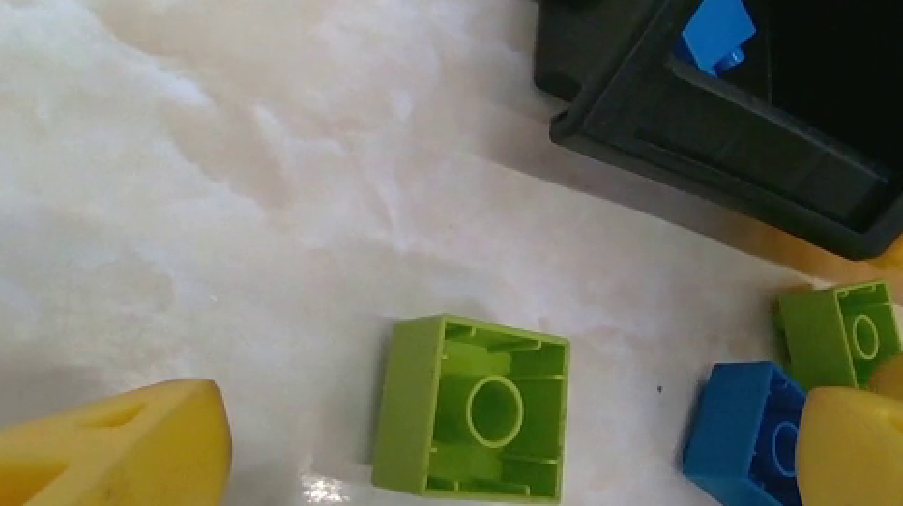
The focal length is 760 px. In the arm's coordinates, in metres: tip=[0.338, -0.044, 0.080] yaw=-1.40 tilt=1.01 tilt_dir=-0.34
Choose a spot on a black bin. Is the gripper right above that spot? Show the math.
Black bin: at (888, 62)
Spot straight below the gripper: (295, 428)
Error right in the picture ≈ 0.158 m
Error up in the picture ≈ 0.108 m
Picture right, in the arm's axes = (cos(yaw), sin(yaw)) = (cos(-1.40), sin(-1.40)) = (0.170, -0.985)
Picture up, in the arm's axes = (-sin(yaw), cos(yaw)) = (0.985, 0.170)
Move = error right × picture right + error up × picture up = 0.158 × (0.170, -0.985) + 0.108 × (0.985, 0.170) = (0.133, -0.137) m
Goal = tip + move = (0.338, -0.044) + (0.133, -0.137) = (0.471, -0.181) m
Distance to move = √(0.133² + (-0.137)²) = 0.191 m
Lined up (within 0.02 m)? 0.191 ≥ 0.02, so no
